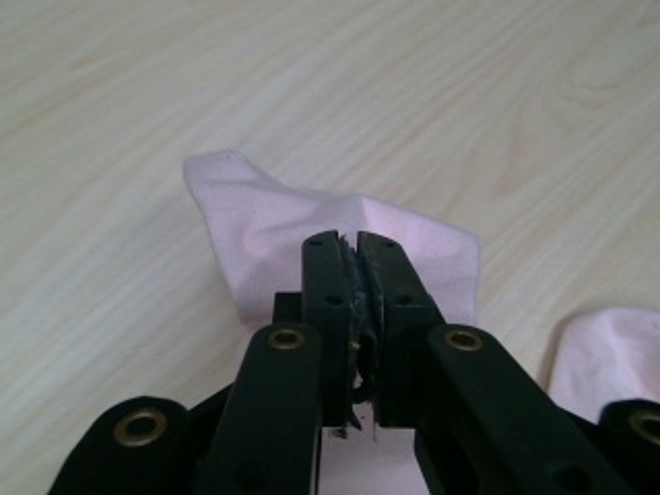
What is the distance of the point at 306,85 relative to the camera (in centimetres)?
23.2

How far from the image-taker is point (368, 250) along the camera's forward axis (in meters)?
0.106

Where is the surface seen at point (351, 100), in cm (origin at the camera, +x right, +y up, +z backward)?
(1.1, 7.6, -23.2)

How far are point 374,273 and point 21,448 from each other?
0.513 feet

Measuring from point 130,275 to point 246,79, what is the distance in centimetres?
11.4

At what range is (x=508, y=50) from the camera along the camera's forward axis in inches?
10.16

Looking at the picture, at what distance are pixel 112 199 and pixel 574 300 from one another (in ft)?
0.710

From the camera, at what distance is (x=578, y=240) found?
8.74 inches

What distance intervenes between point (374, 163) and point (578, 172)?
107 mm

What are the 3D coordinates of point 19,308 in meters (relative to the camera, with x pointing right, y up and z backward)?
(-0.127, -0.025, -0.176)

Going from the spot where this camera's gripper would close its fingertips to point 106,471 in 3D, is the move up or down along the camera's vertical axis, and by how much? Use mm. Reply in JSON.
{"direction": "down", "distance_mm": 19}

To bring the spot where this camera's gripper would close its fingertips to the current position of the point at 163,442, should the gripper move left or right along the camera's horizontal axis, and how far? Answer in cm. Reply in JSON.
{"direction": "left", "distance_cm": 2.5}

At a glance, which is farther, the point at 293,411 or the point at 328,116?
the point at 328,116

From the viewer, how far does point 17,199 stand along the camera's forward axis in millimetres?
191

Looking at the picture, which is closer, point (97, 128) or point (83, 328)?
point (83, 328)

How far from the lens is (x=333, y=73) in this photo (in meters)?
0.236

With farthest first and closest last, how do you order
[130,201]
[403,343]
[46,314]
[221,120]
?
[221,120], [130,201], [46,314], [403,343]

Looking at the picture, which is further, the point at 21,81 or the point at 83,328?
the point at 21,81

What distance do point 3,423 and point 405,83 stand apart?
23.7 centimetres

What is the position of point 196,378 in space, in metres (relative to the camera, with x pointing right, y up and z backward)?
(-0.053, -0.052, -0.177)

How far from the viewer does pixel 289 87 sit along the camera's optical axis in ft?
0.754

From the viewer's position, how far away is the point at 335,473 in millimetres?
172

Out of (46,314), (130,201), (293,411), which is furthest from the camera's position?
(130,201)

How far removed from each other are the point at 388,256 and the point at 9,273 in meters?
0.168

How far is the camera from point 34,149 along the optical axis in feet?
0.656

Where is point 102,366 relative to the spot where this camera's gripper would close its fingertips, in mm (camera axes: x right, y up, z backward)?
(-95, -40, -59)

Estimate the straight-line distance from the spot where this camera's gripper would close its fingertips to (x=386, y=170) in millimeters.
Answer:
118
